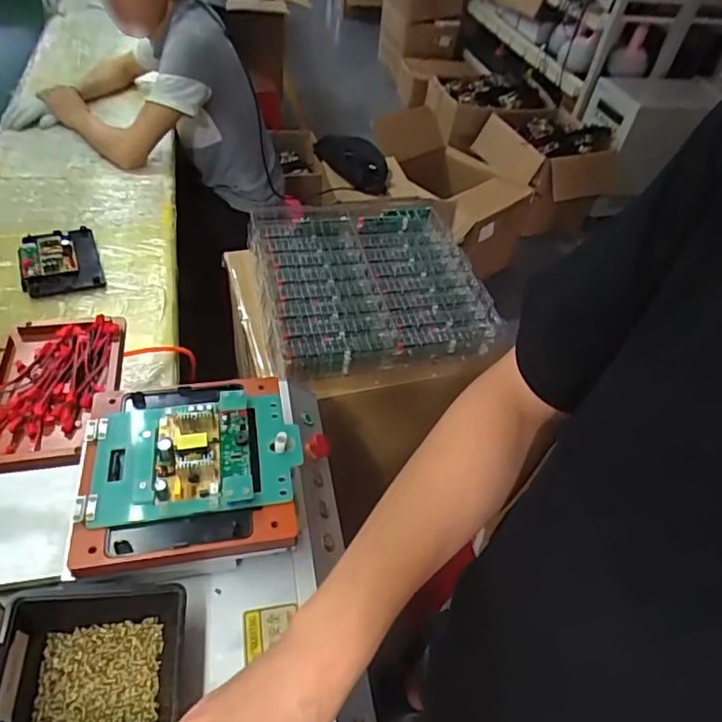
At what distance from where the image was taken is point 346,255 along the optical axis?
38.68 inches

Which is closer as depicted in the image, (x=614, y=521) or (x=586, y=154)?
(x=614, y=521)

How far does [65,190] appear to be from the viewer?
1.193 meters

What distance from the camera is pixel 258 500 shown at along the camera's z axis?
52.3cm

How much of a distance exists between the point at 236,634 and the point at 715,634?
1.335 feet

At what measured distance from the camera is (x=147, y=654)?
18.79 inches

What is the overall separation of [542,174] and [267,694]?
2.262 metres

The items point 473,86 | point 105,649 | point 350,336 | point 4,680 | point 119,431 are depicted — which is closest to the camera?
point 4,680

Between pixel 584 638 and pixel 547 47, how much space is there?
102.51 inches

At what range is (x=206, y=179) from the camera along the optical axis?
1.515 meters

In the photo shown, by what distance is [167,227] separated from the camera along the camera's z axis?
113.2 centimetres

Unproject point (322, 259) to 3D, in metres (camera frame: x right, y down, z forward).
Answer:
(-0.069, -0.181, 0.979)

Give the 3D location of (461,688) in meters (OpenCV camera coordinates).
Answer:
(0.088, 0.287, 0.481)

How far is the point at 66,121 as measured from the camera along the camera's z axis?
4.512 ft

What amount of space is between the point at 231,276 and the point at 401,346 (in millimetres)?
380

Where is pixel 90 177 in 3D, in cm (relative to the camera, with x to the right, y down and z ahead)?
(-60.7, -41.3, 123.6)

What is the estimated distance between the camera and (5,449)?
1.952ft

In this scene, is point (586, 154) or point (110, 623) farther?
point (586, 154)

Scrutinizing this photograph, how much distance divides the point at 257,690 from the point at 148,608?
8.16 inches

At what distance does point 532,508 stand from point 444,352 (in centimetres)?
41.1

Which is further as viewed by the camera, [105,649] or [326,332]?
[326,332]

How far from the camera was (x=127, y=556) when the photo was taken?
484 millimetres

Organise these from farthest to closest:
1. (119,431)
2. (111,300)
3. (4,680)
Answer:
(111,300) > (119,431) > (4,680)
